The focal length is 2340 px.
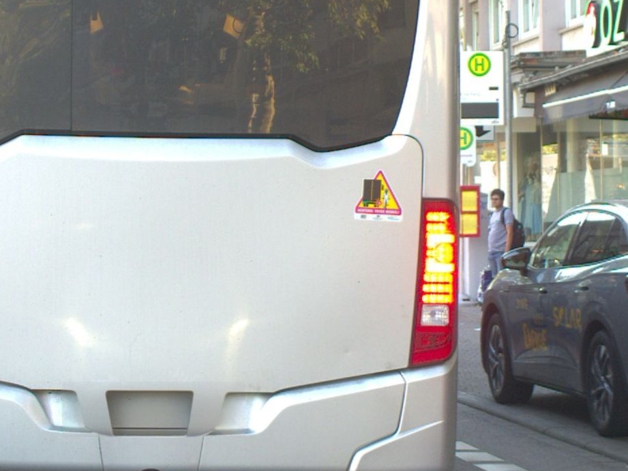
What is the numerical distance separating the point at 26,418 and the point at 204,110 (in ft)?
4.58

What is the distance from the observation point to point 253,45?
9.23m

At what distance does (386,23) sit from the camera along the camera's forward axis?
9243 millimetres

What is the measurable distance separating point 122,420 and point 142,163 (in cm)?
101

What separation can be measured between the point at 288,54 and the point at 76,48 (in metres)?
0.84

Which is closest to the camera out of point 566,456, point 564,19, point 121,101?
point 121,101

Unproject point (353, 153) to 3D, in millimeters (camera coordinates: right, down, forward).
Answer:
(156, -323, 9243)

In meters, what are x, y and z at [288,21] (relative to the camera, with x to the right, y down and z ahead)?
(-0.10, -0.84, 9.24)

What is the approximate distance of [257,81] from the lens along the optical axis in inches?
362

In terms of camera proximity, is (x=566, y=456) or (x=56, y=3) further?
(x=566, y=456)

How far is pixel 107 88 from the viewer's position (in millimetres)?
9181

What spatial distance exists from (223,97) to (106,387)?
1228mm

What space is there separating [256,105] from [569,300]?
8.09 m

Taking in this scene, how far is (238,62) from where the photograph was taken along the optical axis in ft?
30.2

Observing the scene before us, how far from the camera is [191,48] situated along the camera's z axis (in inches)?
361

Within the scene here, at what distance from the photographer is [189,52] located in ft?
30.1

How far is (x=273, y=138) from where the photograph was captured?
30.3ft

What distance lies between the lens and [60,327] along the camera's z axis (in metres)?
9.17

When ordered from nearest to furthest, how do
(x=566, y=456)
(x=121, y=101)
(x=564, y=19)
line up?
(x=121, y=101)
(x=566, y=456)
(x=564, y=19)

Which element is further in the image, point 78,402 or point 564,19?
point 564,19

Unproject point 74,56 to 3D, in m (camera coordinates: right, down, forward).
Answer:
(-0.94, -0.70, 9.17)

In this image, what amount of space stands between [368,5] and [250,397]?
1.61 metres
